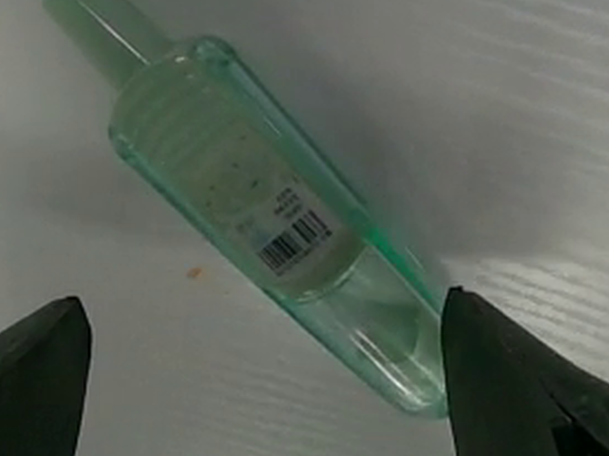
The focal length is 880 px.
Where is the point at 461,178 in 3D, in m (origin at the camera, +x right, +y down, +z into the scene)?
(0.028, -0.009, 0.157)

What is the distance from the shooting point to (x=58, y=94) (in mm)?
160

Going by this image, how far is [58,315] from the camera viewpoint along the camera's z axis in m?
0.132

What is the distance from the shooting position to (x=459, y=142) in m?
0.154

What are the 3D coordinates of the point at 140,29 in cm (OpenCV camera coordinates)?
(-2.8, -3.4, 14.8)

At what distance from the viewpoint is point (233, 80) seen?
14.6 cm

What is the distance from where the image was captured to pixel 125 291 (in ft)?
0.576

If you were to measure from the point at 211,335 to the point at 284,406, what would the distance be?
0.022m

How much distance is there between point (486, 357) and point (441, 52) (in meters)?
0.056

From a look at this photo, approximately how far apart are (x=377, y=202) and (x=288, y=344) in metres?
0.036

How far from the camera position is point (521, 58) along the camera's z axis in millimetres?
147

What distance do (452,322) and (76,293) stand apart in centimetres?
7.8

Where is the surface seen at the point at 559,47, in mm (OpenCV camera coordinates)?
(42, -30, 145)

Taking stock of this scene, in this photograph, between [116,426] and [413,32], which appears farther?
[116,426]

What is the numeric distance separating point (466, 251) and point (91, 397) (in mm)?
86

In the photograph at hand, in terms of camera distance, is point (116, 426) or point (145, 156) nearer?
point (145, 156)

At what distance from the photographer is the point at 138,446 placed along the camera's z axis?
0.630ft

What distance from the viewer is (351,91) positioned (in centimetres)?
15.3

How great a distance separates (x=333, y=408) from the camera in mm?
181

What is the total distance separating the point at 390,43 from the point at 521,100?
0.080 feet

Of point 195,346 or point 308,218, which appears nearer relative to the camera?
point 308,218

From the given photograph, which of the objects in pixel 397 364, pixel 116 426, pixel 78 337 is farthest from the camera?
pixel 116 426

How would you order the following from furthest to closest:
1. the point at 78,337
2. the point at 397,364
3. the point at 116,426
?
the point at 116,426 > the point at 397,364 > the point at 78,337
